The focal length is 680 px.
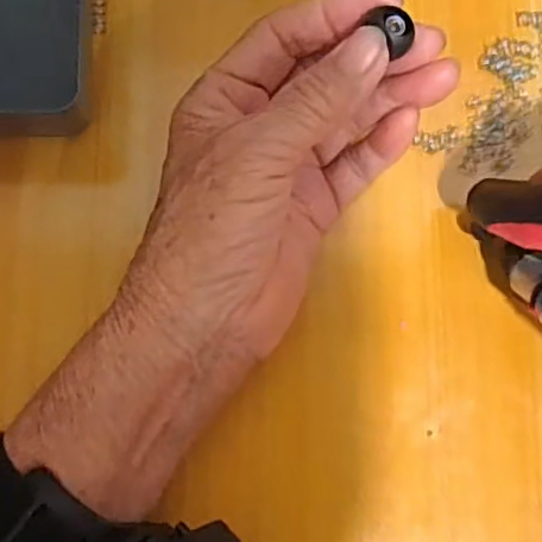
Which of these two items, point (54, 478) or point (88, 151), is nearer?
point (54, 478)

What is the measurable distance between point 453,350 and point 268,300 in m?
0.092

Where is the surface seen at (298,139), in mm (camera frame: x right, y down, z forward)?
(9, -43, 218)

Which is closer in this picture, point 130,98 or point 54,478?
point 54,478

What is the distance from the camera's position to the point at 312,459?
27.4 cm

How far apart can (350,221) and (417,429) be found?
8.7 cm

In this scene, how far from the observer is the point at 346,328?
281 mm

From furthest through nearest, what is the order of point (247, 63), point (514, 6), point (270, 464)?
point (514, 6) → point (270, 464) → point (247, 63)

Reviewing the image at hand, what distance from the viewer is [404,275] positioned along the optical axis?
0.285 meters

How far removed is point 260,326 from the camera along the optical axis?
0.762ft

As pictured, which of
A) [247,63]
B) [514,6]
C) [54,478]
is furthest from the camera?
[514,6]

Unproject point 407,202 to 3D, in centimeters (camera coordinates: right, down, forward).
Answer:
(5.7, -3.0, 28.9)

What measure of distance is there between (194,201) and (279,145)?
0.107 ft

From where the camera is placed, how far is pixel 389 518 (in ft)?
0.900

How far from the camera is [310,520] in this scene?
271mm

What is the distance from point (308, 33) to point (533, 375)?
16.0cm

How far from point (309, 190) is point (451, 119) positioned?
0.251 feet

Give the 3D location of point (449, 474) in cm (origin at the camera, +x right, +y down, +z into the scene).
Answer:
(6.8, 7.8, 27.7)

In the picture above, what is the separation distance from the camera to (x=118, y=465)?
0.220m

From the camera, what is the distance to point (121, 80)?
28.6 cm

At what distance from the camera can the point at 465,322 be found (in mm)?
282

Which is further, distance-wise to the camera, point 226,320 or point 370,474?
point 370,474
